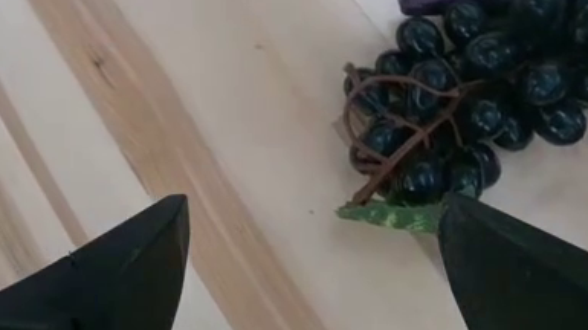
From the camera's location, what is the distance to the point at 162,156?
236mm

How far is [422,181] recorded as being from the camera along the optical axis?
7.50 inches

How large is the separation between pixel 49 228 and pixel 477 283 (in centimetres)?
21.2

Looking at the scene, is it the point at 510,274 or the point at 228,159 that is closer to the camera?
the point at 510,274

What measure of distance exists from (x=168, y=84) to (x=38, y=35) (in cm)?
7.7

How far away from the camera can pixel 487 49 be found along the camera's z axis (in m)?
0.19

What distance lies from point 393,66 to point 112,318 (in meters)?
0.16

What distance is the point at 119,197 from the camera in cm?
23.7

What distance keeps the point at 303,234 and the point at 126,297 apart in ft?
0.52

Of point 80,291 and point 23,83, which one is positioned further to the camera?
point 23,83

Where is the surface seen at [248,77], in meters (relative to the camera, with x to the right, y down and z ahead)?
(-0.022, -0.042, 0.235)

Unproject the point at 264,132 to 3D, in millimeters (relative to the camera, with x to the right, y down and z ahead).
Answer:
(-14, -16, 232)

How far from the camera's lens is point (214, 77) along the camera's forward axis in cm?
23.6

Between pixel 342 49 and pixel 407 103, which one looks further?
pixel 342 49

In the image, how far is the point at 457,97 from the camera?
0.19 m

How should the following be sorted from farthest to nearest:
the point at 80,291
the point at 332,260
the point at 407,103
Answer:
1. the point at 332,260
2. the point at 407,103
3. the point at 80,291

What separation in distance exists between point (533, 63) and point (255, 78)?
0.385 ft

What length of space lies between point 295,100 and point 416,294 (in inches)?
3.94

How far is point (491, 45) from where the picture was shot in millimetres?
189

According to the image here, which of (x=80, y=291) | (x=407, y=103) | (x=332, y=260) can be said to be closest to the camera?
(x=80, y=291)

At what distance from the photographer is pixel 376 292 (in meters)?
0.22

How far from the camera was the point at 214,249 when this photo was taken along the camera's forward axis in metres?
0.23

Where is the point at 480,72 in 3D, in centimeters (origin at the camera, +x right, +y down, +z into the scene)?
(7.1, -3.5, 19.1)
